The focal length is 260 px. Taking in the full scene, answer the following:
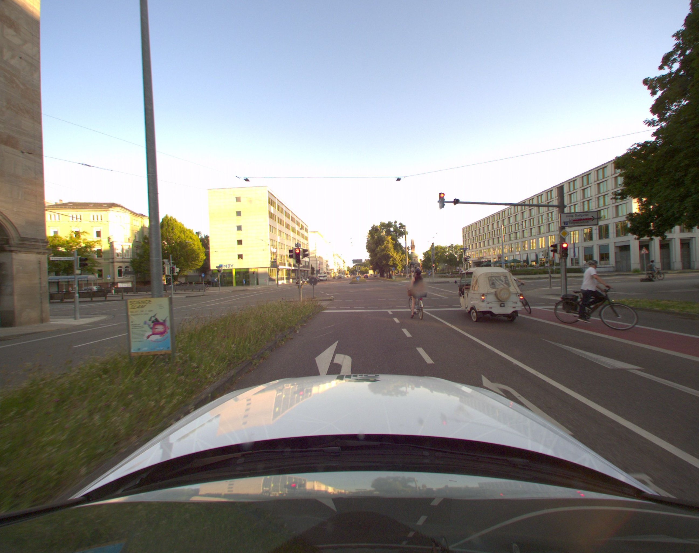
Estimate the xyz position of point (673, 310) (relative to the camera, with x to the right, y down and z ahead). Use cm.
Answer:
(1134, 124, 929)

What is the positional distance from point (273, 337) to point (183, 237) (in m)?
60.1

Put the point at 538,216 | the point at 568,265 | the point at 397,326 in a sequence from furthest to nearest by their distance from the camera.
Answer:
the point at 538,216 > the point at 568,265 > the point at 397,326

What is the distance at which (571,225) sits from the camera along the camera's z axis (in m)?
14.7

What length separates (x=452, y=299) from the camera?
1562 cm

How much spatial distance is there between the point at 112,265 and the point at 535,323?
6778 centimetres

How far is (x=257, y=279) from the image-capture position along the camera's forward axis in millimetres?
60398

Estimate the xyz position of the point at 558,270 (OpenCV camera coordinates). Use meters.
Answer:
(42.73, -0.93, 54.64)

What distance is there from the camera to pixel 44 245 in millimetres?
12116

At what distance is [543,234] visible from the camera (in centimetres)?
7497

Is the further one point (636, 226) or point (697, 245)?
point (697, 245)

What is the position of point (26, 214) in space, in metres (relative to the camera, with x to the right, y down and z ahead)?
(-14.49, -2.62, 11.57)

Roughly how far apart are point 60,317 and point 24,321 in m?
4.27

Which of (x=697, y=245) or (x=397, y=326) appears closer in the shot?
(x=397, y=326)

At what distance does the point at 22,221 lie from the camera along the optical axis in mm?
11403

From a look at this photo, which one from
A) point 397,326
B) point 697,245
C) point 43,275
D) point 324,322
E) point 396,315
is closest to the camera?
point 397,326

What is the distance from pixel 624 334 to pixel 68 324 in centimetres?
2074

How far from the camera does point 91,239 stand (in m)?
50.6

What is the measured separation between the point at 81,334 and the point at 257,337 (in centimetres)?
866

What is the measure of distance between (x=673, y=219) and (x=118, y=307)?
35.4 m

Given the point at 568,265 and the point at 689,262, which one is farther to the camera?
the point at 568,265

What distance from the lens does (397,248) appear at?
67.2 metres

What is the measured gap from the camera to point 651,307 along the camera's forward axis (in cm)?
1004
